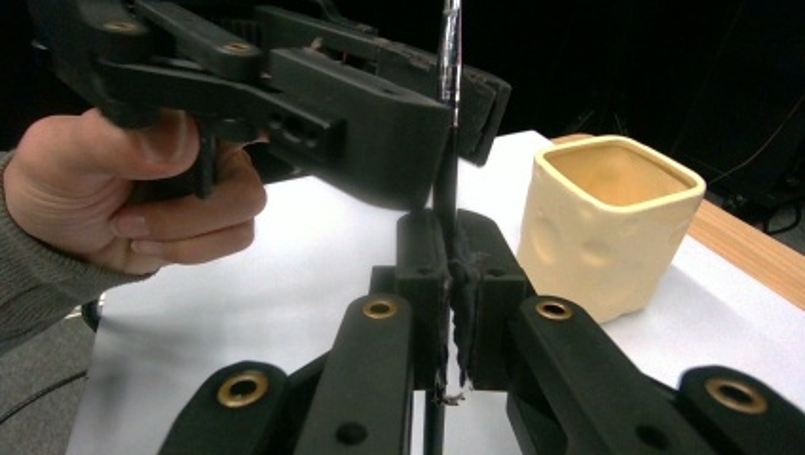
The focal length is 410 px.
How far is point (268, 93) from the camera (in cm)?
8.6
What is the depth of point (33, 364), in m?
1.122
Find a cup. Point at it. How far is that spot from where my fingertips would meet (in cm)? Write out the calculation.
Where the fingertips would meet: at (434, 251), depth ≈ 11.2 cm
Cup: at (608, 222), depth ≈ 23.2 cm
Ahead = object depth - fingertip depth = 23.2 - 11.2 = 12.0 cm
Right of the fingertips ≈ 10.7 cm
Down from the fingertips ≈ -0.9 cm
Straight-line distance = sqrt(ahead^2 + right^2 + down^2) = sqrt(12.0^2 + 10.7^2 + (-0.9)^2) = 16.1 cm
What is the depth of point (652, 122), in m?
1.341
